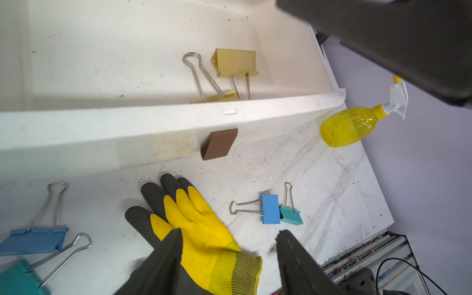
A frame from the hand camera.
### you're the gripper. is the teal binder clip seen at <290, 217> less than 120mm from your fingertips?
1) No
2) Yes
1)

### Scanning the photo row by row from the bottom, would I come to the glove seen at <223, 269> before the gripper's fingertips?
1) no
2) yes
2)

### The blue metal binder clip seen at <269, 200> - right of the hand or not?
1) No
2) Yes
2)

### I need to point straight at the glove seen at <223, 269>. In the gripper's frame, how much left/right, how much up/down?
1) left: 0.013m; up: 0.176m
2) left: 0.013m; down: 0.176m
2)

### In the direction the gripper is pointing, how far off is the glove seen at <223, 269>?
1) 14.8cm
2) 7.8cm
2)

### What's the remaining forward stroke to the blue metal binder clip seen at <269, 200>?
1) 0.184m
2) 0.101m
1)

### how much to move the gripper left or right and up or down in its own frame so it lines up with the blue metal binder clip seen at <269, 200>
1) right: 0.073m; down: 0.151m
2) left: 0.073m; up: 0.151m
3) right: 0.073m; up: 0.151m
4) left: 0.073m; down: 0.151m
1)

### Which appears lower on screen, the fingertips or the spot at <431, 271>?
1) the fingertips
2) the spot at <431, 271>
2)

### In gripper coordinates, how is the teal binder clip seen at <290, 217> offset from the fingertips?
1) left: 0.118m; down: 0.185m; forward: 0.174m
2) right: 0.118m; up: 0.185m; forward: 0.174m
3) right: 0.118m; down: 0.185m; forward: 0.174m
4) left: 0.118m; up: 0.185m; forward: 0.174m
3)

